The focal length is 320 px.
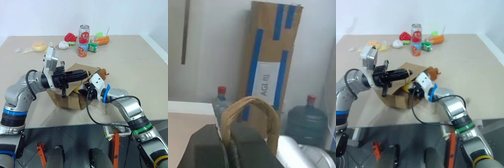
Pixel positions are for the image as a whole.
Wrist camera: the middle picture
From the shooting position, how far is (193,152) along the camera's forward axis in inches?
2.82

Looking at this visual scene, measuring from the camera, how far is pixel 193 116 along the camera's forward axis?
73.8cm

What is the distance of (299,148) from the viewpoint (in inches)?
11.88

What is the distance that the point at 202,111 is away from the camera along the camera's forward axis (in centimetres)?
78.6

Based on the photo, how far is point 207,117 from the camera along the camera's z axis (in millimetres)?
746

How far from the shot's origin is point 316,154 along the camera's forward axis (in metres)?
0.29

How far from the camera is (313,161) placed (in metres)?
0.28

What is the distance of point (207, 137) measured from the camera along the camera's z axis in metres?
0.08

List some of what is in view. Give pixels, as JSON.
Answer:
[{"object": "handle", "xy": [272, 126]}]
